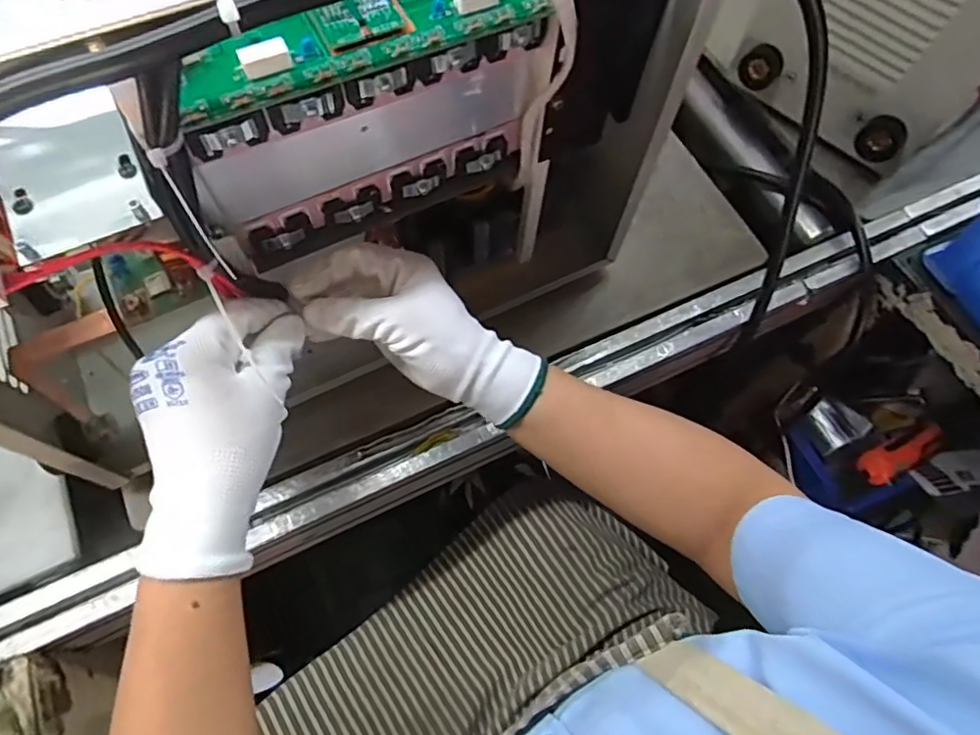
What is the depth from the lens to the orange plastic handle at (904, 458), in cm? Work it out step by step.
Opposite edges: (860, 472), (942, 431)
Physical span parallel to the image plane ≈ 11.9 cm
Span in pixels = √((942 - 860)² + (472 - 431)²) = 92 px
Focal length ≈ 580 px
Depth = focal length · physical span / span in pixels = 580 · 11.9 / 92 = 75.0 cm
